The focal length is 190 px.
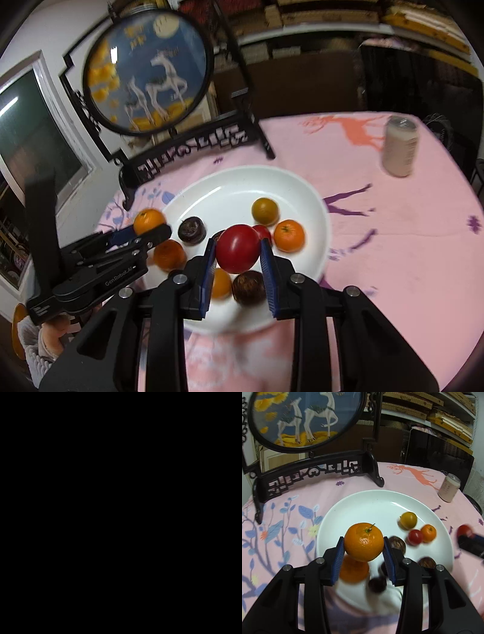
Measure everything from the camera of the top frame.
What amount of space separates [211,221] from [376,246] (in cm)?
23.7

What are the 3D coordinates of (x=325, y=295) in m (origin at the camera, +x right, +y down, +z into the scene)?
(0.038, 0.043, 0.067)

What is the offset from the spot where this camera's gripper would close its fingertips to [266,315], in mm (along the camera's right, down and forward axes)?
(25, 77, 20)

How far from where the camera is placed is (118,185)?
1175mm

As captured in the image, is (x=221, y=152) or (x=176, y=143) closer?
(x=176, y=143)

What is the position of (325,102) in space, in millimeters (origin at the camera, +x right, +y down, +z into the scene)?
(466, -512, 835)

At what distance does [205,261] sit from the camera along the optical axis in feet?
0.304

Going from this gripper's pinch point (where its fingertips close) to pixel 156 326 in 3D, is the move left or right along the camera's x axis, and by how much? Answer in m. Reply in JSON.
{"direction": "left", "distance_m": 0.029}

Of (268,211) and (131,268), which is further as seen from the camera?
(268,211)

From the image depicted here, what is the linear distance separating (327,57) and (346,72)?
124mm

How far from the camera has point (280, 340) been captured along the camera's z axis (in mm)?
144

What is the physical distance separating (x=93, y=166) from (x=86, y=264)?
1324 millimetres

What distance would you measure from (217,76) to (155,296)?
1.169 meters

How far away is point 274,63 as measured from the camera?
799 millimetres

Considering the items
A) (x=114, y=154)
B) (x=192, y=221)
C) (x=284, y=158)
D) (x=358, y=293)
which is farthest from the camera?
(x=114, y=154)

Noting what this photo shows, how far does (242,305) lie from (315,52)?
107.1 cm

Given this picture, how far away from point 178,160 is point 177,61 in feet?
0.884

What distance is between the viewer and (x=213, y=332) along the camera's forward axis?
0.140m

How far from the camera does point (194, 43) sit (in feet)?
0.870

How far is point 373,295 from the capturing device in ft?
0.453

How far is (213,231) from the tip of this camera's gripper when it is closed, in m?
0.148

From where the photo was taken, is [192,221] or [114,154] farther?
[114,154]

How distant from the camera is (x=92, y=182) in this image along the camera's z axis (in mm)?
988

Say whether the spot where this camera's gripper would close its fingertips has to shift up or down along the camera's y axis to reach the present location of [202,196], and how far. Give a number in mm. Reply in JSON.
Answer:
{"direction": "up", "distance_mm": 37}

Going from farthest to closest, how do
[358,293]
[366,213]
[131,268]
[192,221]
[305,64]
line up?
1. [305,64]
2. [192,221]
3. [366,213]
4. [131,268]
5. [358,293]

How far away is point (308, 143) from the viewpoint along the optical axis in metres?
0.365

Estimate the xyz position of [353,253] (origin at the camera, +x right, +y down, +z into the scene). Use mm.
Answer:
(134, 67, 181)
